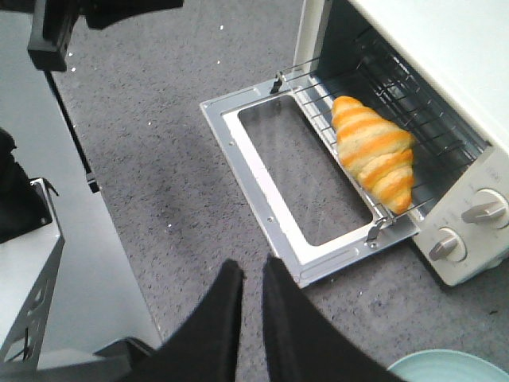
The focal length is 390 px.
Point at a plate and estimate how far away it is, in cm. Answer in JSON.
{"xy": [437, 365], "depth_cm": 39.2}
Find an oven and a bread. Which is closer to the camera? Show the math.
Oven: pixel (462, 192), depth ≈ 35.5 cm
Bread: pixel (375, 153), depth ≈ 40.3 cm
Comparison: 35.5 < 40.3
Closer to the camera: oven
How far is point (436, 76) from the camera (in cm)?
34.3
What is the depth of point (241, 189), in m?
0.468
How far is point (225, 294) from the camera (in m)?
0.093
